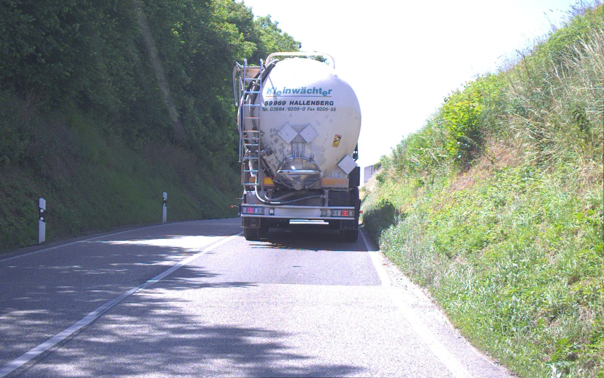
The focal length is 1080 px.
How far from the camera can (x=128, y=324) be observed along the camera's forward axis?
33.8ft

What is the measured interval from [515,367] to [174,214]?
2905 cm

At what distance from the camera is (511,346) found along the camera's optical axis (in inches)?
338

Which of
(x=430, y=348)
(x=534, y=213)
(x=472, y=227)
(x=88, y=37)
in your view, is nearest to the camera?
(x=430, y=348)

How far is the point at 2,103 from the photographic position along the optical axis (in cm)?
2594

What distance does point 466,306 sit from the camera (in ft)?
34.2

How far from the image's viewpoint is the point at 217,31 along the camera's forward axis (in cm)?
5028

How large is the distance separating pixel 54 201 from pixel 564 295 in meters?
14.8

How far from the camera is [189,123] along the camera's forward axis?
53539 millimetres

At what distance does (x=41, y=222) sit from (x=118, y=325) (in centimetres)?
1421

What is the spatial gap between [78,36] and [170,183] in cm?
1403

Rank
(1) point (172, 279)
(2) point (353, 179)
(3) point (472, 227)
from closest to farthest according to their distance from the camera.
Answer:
(3) point (472, 227) → (1) point (172, 279) → (2) point (353, 179)

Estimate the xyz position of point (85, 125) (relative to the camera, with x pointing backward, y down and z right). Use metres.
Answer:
(-34.85, -1.91, -6.95)

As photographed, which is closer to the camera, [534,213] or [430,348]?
[430,348]

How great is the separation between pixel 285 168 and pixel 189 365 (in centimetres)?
1311

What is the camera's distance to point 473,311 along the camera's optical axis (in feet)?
33.3

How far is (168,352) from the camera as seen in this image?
28.3 ft

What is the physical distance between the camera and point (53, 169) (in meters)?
27.7

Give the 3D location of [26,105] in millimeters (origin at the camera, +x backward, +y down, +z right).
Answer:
(-27877, -2052, -7076)

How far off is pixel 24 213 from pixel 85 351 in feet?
50.6

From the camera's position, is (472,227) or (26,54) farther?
(26,54)

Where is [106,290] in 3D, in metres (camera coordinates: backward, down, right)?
(-13.00, 1.26, -2.34)

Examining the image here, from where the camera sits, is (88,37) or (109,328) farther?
(88,37)
